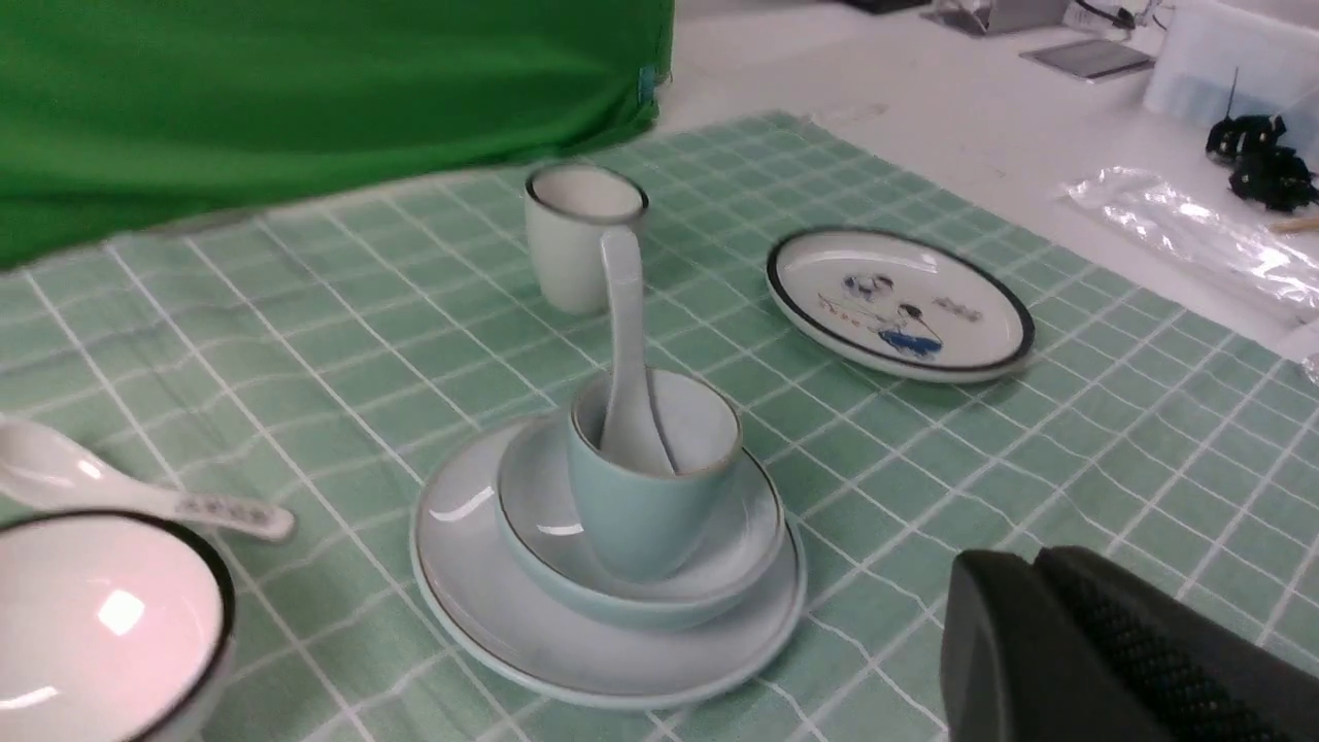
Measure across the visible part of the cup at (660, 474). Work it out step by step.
Actual size: about 6.9 cm
Opposite edges: (568, 478), (732, 471)
Size in pixels = sqrt((732 - 568)^2 + (478 - 471)^2) = 164 px
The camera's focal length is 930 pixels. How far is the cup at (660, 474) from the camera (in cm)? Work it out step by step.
Distance = focal length * actual size / size in pixels = 930 * 6.9 / 164 = 39.1 cm
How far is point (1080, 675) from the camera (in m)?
0.089
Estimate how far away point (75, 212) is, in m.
0.566
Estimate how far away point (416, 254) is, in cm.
63.9
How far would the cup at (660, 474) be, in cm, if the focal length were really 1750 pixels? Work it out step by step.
Distance = focal length * actual size / size in pixels = 1750 * 6.9 / 164 = 73.6 cm
